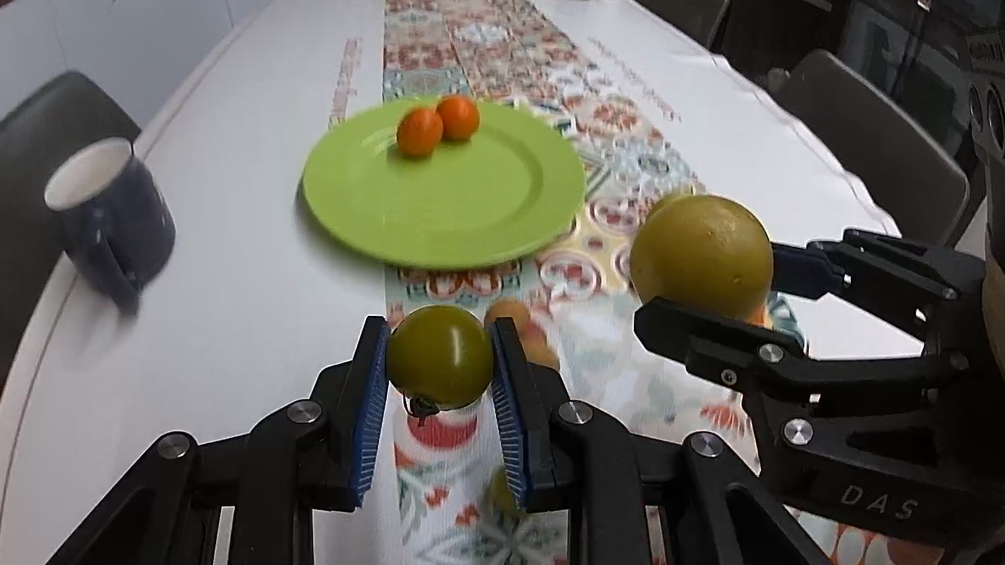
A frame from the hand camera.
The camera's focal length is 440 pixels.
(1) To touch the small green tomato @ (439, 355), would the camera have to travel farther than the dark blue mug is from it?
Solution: No
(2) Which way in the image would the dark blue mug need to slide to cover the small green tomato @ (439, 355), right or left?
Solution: Right
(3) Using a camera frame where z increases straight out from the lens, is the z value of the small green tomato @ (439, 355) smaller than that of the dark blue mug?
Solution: Yes
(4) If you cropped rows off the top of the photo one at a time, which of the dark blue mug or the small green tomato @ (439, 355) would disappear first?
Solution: The dark blue mug
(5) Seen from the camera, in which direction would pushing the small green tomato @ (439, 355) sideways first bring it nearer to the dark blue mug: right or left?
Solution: Left
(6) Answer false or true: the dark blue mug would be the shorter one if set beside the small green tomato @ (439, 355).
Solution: False
